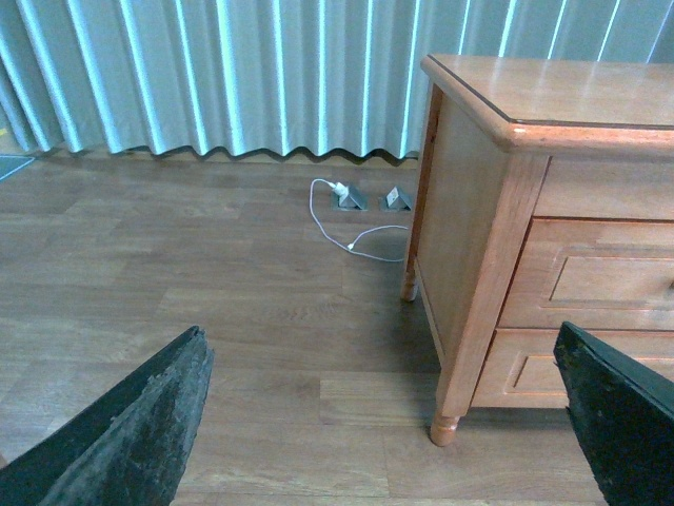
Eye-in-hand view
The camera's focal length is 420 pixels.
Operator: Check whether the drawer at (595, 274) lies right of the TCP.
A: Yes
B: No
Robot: A
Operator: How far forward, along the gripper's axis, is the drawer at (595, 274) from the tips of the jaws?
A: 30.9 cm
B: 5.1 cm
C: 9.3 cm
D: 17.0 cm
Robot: A
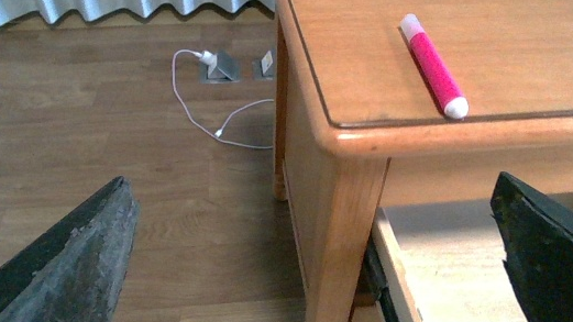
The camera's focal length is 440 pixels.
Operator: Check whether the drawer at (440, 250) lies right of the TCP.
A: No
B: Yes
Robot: B
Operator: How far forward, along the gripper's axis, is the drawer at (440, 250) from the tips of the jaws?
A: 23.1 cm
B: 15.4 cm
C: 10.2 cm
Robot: A
